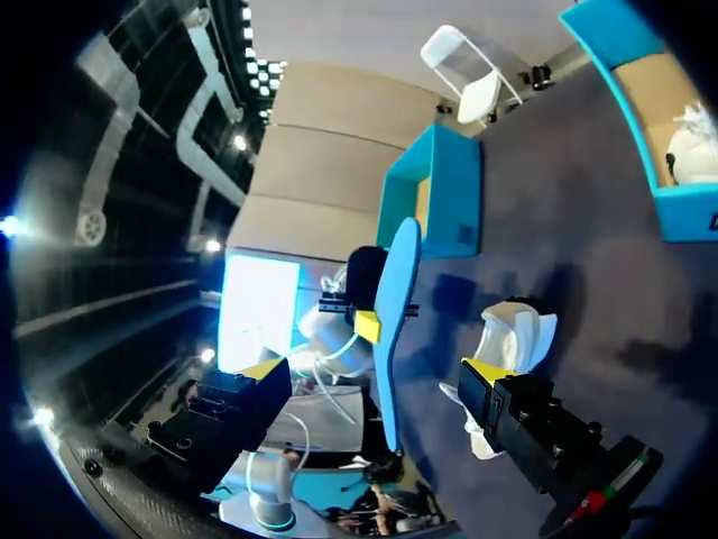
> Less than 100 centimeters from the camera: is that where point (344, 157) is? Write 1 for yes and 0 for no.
0
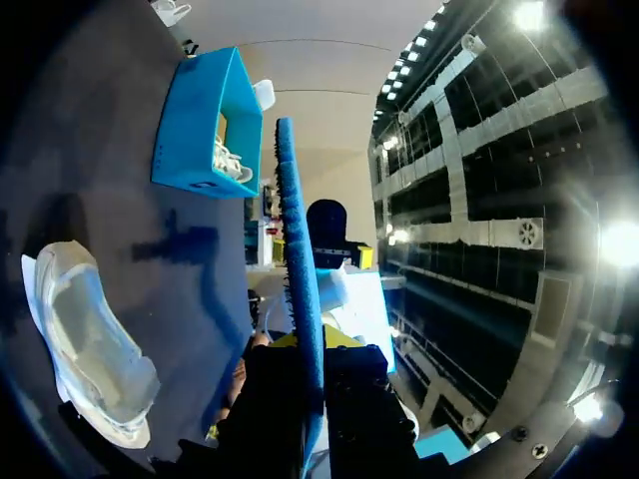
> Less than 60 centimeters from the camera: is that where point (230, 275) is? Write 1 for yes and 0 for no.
0
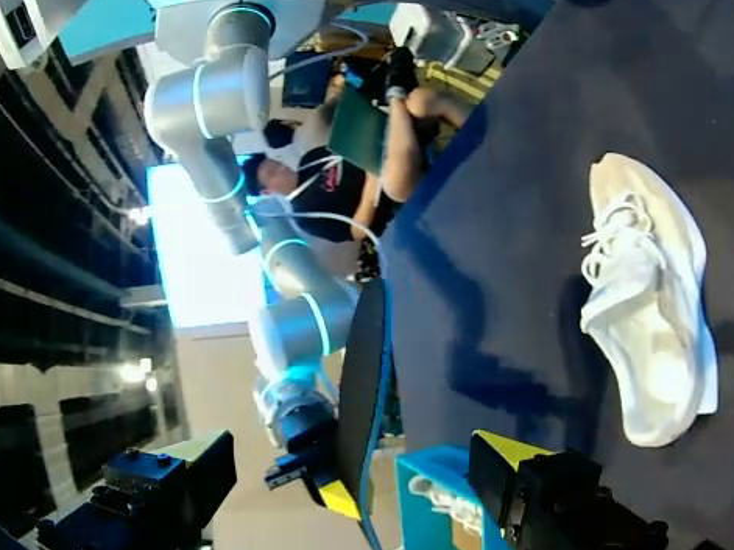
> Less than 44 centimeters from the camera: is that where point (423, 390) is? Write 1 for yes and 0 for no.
0
